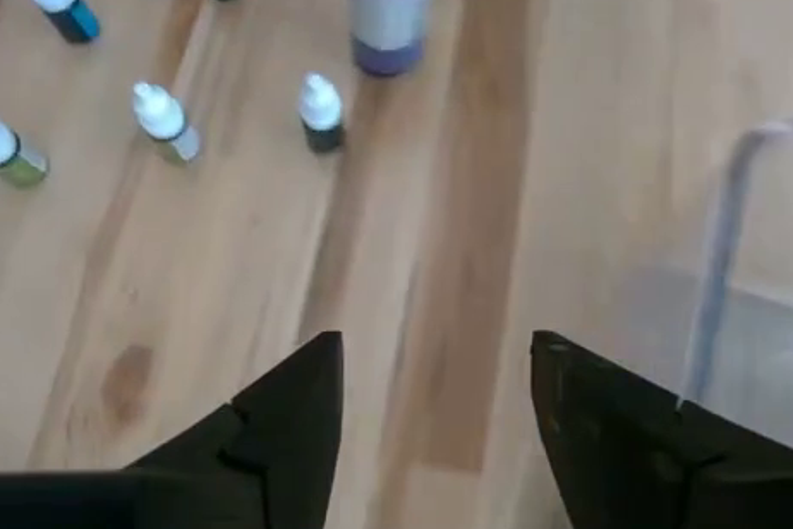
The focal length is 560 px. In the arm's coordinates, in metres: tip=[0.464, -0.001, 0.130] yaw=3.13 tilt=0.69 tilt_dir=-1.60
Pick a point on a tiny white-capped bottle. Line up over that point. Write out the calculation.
Tiny white-capped bottle: pixel (158, 109)
Where the gripper would land: (410, 404)
Offset right in the picture ≈ -0.102 m
Offset up in the picture ≈ 0.111 m
Picture right, in the arm's axes = (cos(yaw), sin(yaw)) = (cos(3.13), sin(3.13)) = (-1.000, 0.012)
Picture up, in the arm's axes = (-sin(yaw), cos(yaw)) = (-0.012, -1.000)
Move = offset right × picture right + offset up × picture up = -0.102 × (-1.000, 0.012) + 0.111 × (-0.012, -1.000) = (0.101, -0.112) m
Target = tip + move = (0.464, -0.001) + (0.101, -0.112) = (0.565, -0.113) m
Length of the move = √(0.101² + (-0.112)²) = 0.151 m
Lined up to begin with (within 0.02 m)? 0.151 ≥ 0.02, so no
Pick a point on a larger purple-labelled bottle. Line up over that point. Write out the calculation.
Larger purple-labelled bottle: pixel (393, 50)
Where the gripper would land: (410, 404)
Offset right in the picture ≈ -0.008 m
Offset up in the picture ≈ 0.155 m
Picture right, in the arm's axes = (cos(yaw), sin(yaw)) = (cos(3.13), sin(3.13)) = (-1.000, 0.012)
Picture up, in the arm's axes = (-sin(yaw), cos(yaw)) = (-0.012, -1.000)
Move = offset right × picture right + offset up × picture up = -0.008 × (-1.000, 0.012) + 0.155 × (-0.012, -1.000) = (0.006, -0.155) m
Target = tip + move = (0.464, -0.001) + (0.006, -0.155) = (0.470, -0.156) m
Length of the move = √(0.006² + (-0.155)²) = 0.155 m
Lined up to begin with (within 0.02 m)? 0.155 ≥ 0.02, so no
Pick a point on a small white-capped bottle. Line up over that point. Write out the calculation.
Small white-capped bottle: pixel (321, 103)
Where the gripper would land: (410, 404)
Offset right in the picture ≈ -0.037 m
Offset up in the picture ≈ 0.115 m
Picture right, in the arm's axes = (cos(yaw), sin(yaw)) = (cos(3.13), sin(3.13)) = (-1.000, 0.012)
Picture up, in the arm's axes = (-sin(yaw), cos(yaw)) = (-0.012, -1.000)
Move = offset right × picture right + offset up × picture up = -0.037 × (-1.000, 0.012) + 0.115 × (-0.012, -1.000) = (0.036, -0.115) m
Target = tip + move = (0.464, -0.001) + (0.036, -0.115) = (0.500, -0.116) m
Length of the move = √(0.036² + (-0.115)²) = 0.121 m
Lined up to begin with (within 0.02 m)? 0.121 ≥ 0.02, so no
